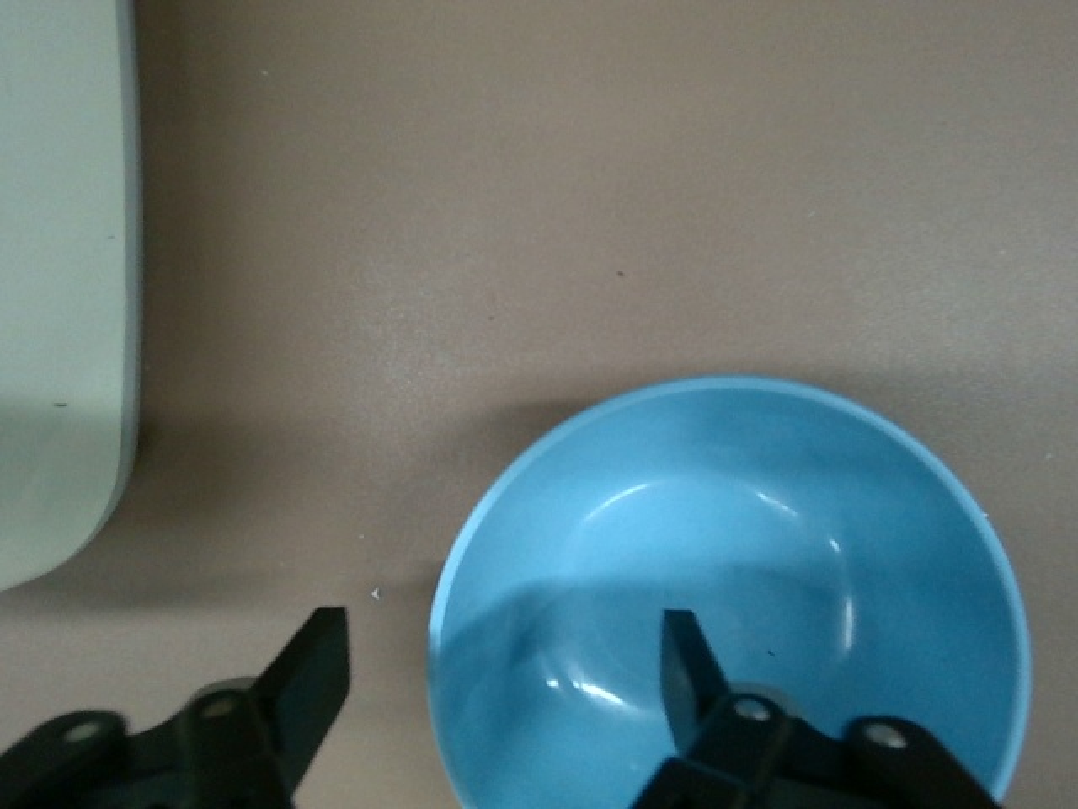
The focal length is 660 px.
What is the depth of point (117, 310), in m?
0.168
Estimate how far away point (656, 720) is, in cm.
18.5
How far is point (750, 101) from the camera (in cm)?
18.9
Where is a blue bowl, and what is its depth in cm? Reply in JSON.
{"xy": [760, 538], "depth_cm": 18.6}
